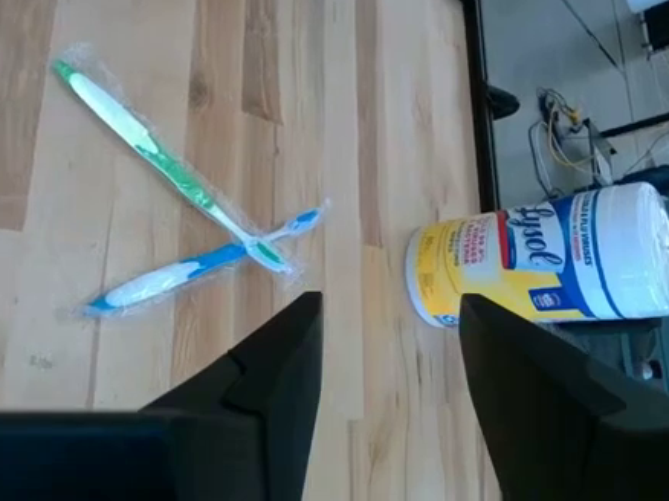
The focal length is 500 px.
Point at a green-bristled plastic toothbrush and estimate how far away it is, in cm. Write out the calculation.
Position in the image: (112, 112)
Edges: (56, 59), (283, 272)
Apparent size = sqrt((283 - 56)^2 + (272 - 59)^2) = 311 px
True size ≈ 19.8 cm
Distance from the camera = focal length * true size / apparent size = 500 * 19.8 / 311 = 31.8 cm
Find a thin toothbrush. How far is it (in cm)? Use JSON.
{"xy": [156, 281], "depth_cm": 29.9}
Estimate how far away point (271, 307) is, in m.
0.363
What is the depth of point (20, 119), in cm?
26.4
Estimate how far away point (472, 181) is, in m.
0.621
